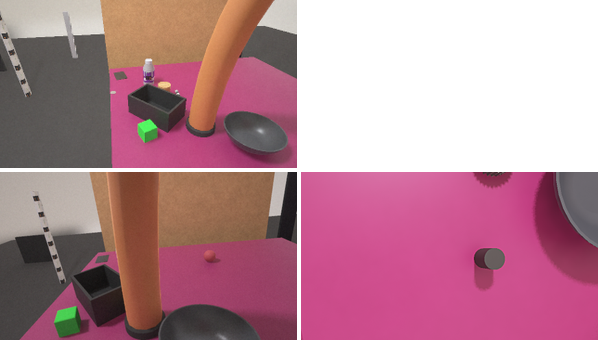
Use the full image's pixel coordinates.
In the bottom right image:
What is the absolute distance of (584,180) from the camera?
380mm

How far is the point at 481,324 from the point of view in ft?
1.183

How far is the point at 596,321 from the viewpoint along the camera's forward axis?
1.281 feet

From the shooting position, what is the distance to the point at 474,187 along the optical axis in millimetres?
357

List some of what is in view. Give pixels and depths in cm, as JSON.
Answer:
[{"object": "cylinder", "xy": [489, 258], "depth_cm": 32.6}]

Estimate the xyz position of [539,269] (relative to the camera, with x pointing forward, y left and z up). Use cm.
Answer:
(37.4, -9.7, -1.4)

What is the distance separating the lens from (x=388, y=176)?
1.109ft

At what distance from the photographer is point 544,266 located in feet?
1.232

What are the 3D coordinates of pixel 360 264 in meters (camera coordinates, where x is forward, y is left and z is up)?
(0.333, 0.085, -0.009)

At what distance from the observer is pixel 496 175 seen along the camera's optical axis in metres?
0.358

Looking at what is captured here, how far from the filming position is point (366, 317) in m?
0.335
